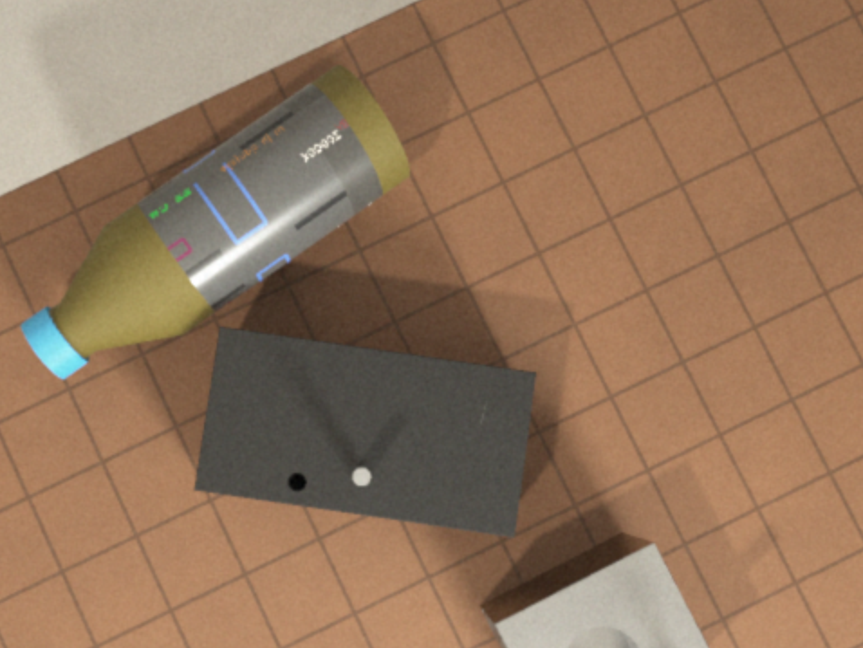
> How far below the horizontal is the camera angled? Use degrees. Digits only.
81
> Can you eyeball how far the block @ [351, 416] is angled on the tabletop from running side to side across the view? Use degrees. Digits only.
8
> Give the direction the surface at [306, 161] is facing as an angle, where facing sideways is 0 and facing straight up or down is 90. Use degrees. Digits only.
79
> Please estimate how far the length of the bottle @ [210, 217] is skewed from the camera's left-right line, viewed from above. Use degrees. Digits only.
36
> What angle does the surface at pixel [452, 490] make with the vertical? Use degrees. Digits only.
90
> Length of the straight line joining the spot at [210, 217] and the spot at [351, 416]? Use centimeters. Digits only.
10
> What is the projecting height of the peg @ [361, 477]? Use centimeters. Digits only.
3
